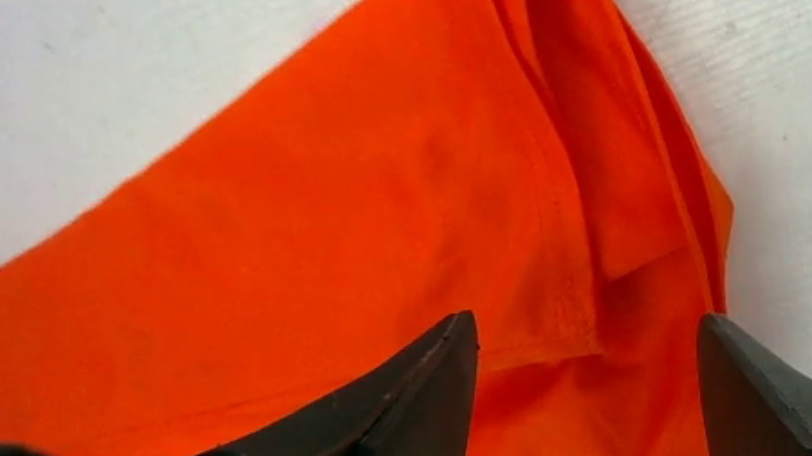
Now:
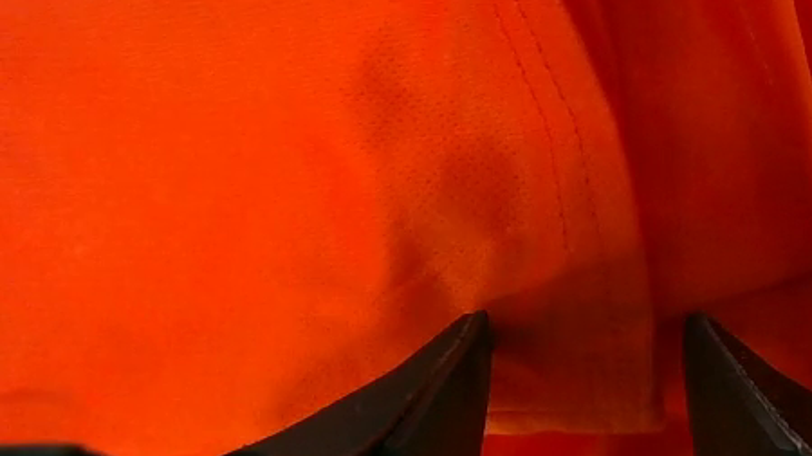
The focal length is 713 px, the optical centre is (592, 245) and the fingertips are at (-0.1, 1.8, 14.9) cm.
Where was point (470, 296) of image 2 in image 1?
[483, 270]
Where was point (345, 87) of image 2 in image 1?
[417, 153]
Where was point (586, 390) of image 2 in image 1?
[554, 326]
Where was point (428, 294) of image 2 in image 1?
[459, 270]
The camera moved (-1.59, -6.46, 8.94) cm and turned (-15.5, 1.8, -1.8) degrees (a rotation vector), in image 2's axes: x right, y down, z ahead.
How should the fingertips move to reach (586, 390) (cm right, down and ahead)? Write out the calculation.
In image 1: (554, 326)
Lens distortion: small
Without the rotation = (554, 326) rotated by (15.5, -1.8, 1.8) degrees = (532, 130)
Shift in y = 130 - 390 = -260 px
Pixels from centre = 130 - 245 = -115 px
Depth = (focal length * move down - pixels from centre * move ahead) / shift = (713 * (-6.46) - (-115) * 8.94) / (-260) = (-4605.98 - (-1028.1)) / (-260) = -3577.88 / (-260) = 13.8 cm
Right of the camera = (x - centre x) * depth / focal length = (586 - 592) * 13.8 / 713 = -0.1 cm
Down from the camera = (y - centre y) * depth / focal length = (390 - 245) * 13.8 / 713 = 2.8 cm
Offset = (right, down, depth) - fingertips = (-0.1, 2.8, 13.8) - (-0.1, 1.8, 14.9) = (0.0, 1.0, -1.1) cm
Is that point where the fingertips would close? yes
